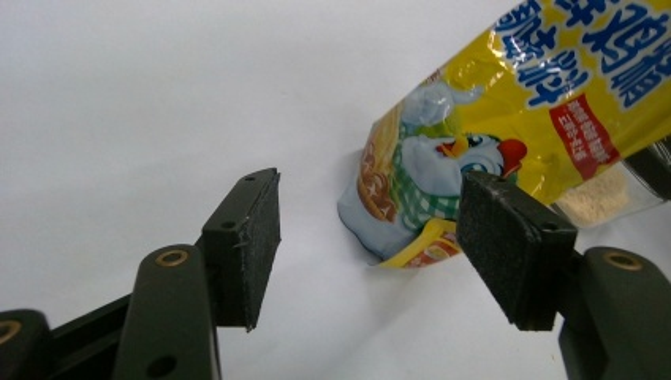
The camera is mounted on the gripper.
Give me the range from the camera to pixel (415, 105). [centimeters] ~17 cm.
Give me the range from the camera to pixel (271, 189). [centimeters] ~10 cm.
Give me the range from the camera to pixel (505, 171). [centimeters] ~14 cm.
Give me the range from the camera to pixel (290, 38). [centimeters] ~25 cm.
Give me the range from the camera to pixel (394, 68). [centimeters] ~29 cm.
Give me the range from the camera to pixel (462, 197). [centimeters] ~11 cm.
